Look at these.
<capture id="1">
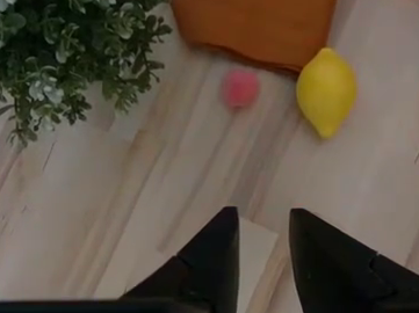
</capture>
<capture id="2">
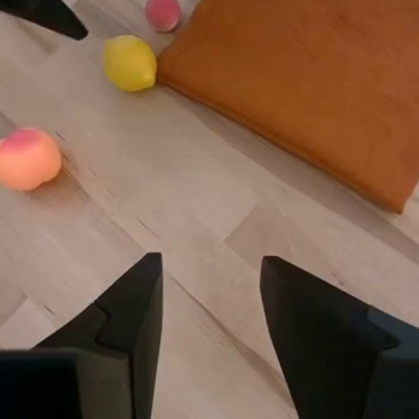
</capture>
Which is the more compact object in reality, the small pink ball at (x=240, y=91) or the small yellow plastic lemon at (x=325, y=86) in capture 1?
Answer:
the small pink ball
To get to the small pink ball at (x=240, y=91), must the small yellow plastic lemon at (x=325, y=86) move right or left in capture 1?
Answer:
left
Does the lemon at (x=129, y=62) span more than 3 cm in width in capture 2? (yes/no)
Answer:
yes
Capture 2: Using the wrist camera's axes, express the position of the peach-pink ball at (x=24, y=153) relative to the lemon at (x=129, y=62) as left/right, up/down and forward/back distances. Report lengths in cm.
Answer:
left by 7.9 cm, down by 7.7 cm, back by 1.7 cm
